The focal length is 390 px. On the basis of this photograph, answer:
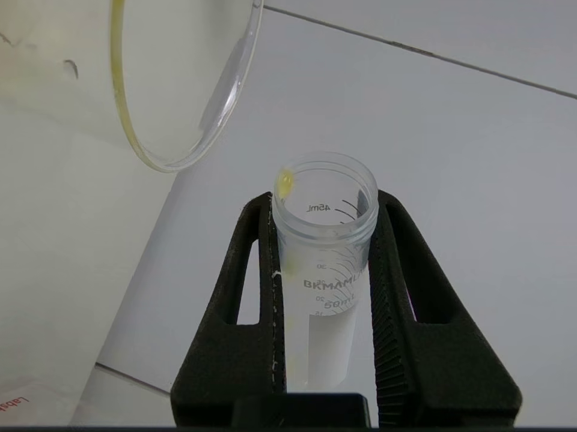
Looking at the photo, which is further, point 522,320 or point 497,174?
point 497,174

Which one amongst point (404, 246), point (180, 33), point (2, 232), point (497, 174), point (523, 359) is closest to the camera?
point (404, 246)

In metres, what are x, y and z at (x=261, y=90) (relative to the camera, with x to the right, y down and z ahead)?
(-0.028, -0.128, 0.402)

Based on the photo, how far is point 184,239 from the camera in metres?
0.37

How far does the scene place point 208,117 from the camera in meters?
0.40

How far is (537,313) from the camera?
1.136ft

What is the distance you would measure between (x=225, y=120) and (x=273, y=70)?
74mm

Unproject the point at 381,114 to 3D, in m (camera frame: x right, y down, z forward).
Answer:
(0.093, -0.101, 0.391)

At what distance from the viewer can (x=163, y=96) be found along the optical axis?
0.30 metres

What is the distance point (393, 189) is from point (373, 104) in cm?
9.0

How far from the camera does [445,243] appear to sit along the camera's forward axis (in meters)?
0.36

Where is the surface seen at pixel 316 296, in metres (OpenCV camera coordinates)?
(0.012, 0.034, 0.164)

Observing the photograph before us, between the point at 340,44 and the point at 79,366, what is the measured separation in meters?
0.39

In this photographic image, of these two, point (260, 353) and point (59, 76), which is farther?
point (59, 76)

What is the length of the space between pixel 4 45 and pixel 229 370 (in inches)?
6.42

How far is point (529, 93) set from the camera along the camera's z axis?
1.273 feet

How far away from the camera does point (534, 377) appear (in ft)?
1.10

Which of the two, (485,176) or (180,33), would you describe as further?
(485,176)

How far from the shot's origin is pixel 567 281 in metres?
0.35

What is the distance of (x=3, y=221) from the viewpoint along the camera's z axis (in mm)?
190

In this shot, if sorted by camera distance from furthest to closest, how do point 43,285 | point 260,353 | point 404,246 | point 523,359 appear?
point 523,359 > point 43,285 > point 404,246 > point 260,353

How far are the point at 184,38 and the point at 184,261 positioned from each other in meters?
0.19

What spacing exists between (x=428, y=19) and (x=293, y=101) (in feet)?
0.55
